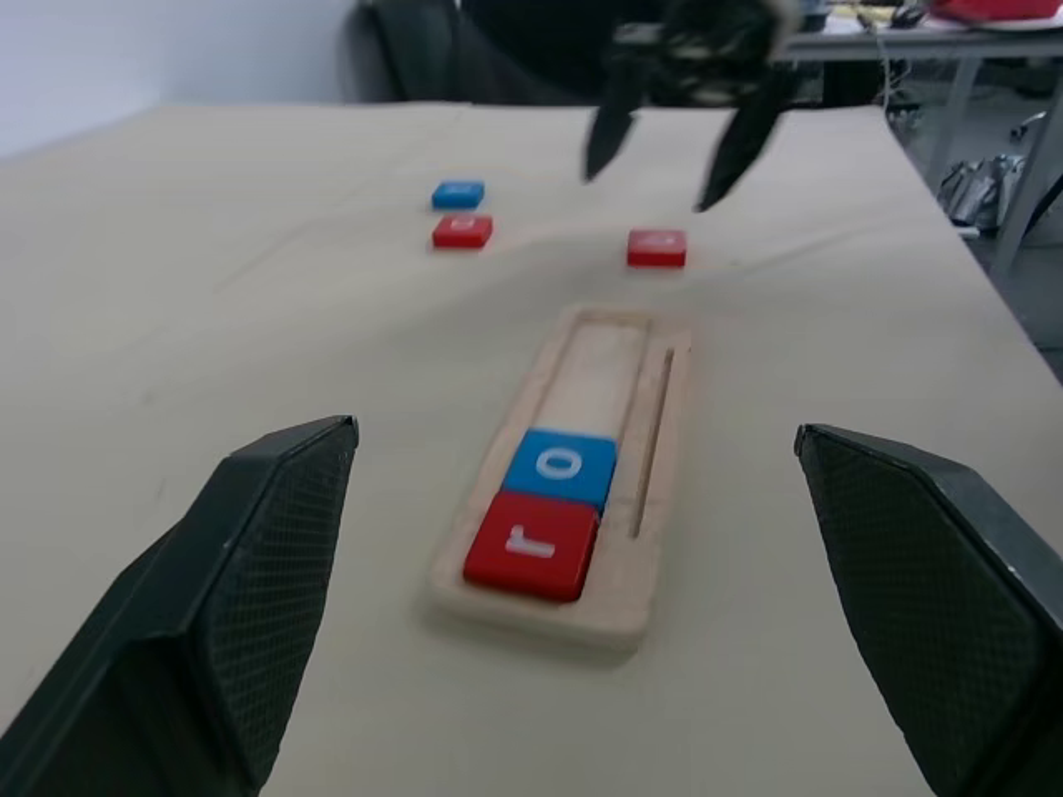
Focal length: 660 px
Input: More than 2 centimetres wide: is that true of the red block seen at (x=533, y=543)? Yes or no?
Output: Yes
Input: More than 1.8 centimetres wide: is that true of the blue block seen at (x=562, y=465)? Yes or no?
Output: Yes
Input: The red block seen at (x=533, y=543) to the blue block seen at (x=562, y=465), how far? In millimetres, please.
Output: 33
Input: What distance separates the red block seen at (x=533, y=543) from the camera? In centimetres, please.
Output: 17.1
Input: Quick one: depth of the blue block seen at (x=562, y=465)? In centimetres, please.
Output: 19.6
